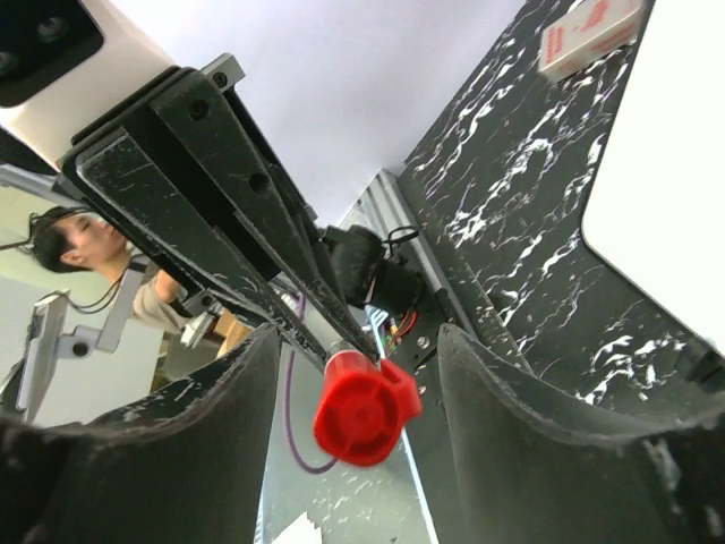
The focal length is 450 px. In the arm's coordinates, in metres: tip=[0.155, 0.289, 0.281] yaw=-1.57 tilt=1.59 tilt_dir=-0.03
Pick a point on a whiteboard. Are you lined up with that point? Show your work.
Whiteboard: at (655, 209)
Spot straight below the gripper: (705, 483)
Error right in the image ≈ 0.068 m (measured parallel to the ground, though from here the point appears left of the landing spot)
Error up in the image ≈ 0.150 m
Image right, in the arm's axes = (cos(yaw), sin(yaw)) = (cos(-1.57), sin(-1.57)) = (0.001, -1.000)
Image up, in the arm's axes = (-sin(yaw), cos(yaw)) = (1.000, 0.001)
Move = error right · image right + error up · image up = 0.068 · (0.001, -1.000) + 0.150 · (1.000, 0.001) = (0.150, -0.068) m
Target = tip + move = (0.155, 0.289) + (0.150, -0.068) = (0.305, 0.221) m
Length of the move = √(0.150² + (-0.068)²) = 0.165 m
Lined up (within 0.02 m)? 0.165 ≥ 0.02, so no
